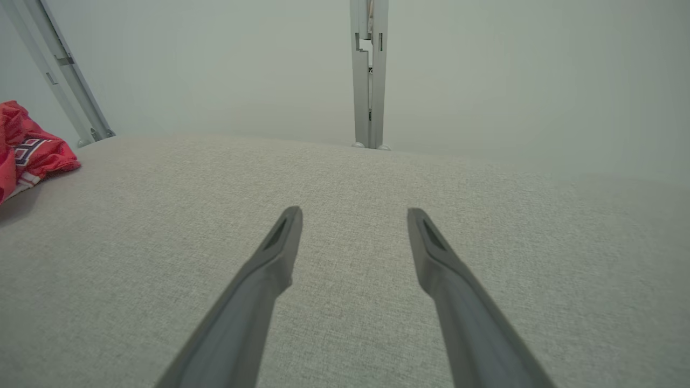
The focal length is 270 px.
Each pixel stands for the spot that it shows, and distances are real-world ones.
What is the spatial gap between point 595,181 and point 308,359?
38.1 cm

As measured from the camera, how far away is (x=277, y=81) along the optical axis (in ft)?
2.259

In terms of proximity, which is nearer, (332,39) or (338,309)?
(338,309)

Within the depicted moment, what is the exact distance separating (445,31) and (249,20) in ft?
1.464

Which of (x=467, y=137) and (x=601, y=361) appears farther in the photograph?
(x=467, y=137)

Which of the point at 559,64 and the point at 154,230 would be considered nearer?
the point at 154,230

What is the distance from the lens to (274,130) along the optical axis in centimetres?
77.4

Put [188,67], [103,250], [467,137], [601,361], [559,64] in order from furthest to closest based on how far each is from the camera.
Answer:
1. [188,67]
2. [467,137]
3. [559,64]
4. [103,250]
5. [601,361]

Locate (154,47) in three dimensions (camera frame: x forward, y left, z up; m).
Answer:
(0.729, 0.535, 0.410)

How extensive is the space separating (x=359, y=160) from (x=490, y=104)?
391 mm

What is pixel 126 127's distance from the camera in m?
0.945

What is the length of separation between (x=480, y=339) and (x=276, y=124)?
2.534 feet

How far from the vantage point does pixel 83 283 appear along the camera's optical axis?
0.220 m

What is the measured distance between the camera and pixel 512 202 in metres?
0.278

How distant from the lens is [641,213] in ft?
0.863

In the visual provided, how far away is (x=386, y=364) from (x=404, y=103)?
58.2 cm

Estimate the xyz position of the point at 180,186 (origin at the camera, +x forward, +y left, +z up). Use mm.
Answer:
(330, 205, 8)

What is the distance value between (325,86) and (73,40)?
857mm

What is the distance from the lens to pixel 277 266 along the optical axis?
0.083m

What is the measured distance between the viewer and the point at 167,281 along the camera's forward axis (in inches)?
8.48

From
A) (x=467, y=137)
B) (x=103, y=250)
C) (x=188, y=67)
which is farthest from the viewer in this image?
(x=188, y=67)

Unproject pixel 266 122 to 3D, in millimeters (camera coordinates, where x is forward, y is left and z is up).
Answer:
(766, 225, 203)

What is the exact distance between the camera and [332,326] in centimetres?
17.9
